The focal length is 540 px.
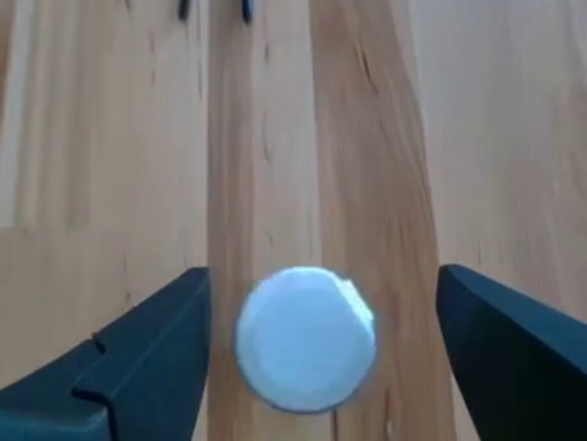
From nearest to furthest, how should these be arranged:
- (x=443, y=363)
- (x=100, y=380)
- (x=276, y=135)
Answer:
(x=100, y=380) < (x=443, y=363) < (x=276, y=135)

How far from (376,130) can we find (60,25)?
0.146 meters

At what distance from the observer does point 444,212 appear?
211 millimetres

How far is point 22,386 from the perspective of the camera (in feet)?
0.198

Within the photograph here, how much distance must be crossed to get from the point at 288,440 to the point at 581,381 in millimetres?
145

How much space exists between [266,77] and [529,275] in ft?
0.426

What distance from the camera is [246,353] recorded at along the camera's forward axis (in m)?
0.105

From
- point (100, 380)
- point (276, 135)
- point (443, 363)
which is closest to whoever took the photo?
point (100, 380)

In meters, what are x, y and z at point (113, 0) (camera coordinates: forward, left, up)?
(0.233, 0.080, 0.098)

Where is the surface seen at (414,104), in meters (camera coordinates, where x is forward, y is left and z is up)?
(0.221, -0.050, 0.048)

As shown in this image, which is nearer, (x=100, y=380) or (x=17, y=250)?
(x=100, y=380)

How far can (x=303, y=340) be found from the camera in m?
0.105

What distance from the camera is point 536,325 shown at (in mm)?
78

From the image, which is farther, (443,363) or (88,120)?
(88,120)

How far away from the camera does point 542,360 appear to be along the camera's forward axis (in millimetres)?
72

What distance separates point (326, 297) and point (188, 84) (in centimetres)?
14.7

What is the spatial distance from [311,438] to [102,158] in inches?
5.28

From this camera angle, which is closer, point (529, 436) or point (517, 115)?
point (529, 436)

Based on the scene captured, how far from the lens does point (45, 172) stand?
0.708 feet

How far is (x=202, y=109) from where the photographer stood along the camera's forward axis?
221 mm

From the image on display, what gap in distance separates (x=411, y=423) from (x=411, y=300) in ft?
0.141

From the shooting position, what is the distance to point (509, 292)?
91 mm

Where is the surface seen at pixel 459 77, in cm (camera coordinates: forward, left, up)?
(22.3, -6.9, 6.0)
